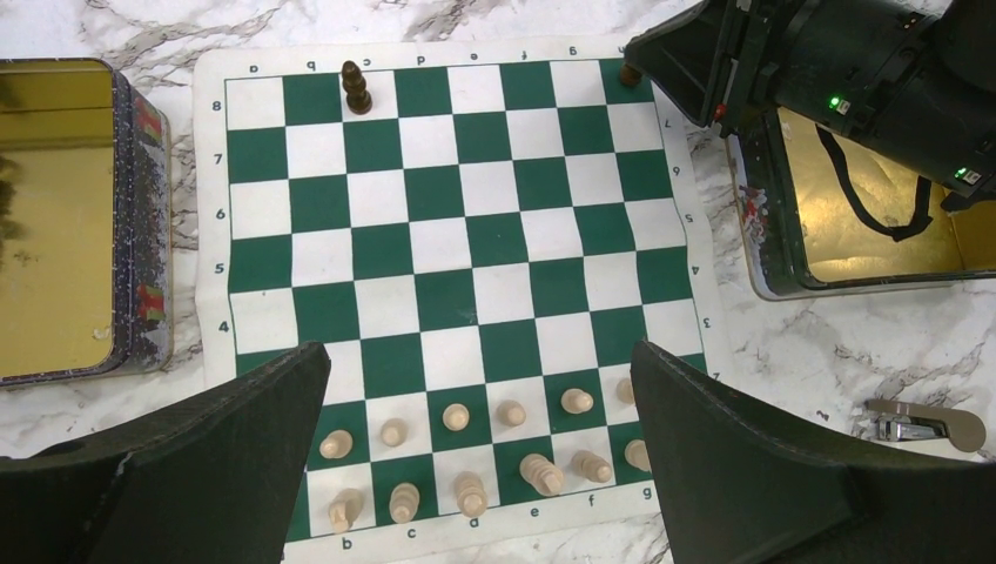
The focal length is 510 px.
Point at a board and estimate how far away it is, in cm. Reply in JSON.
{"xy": [458, 234], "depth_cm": 33.5}
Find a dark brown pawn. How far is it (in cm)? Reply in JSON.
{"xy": [354, 82], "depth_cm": 31.4}
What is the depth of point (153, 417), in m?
0.09
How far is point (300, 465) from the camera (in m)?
0.13
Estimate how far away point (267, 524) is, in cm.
11.0
